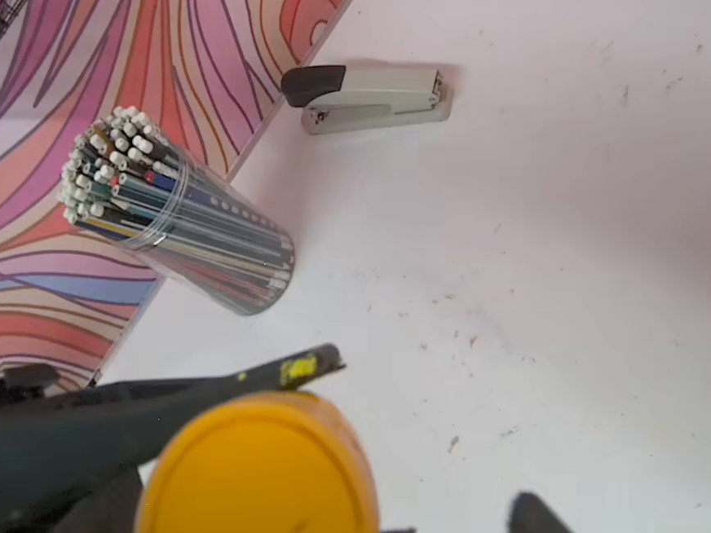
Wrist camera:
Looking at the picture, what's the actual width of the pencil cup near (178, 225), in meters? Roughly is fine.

~0.08 m.

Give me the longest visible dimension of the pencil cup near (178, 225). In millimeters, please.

~198 mm.

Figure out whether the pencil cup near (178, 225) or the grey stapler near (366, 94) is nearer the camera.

The pencil cup.

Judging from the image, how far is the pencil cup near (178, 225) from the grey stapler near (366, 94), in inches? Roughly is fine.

~8 in.

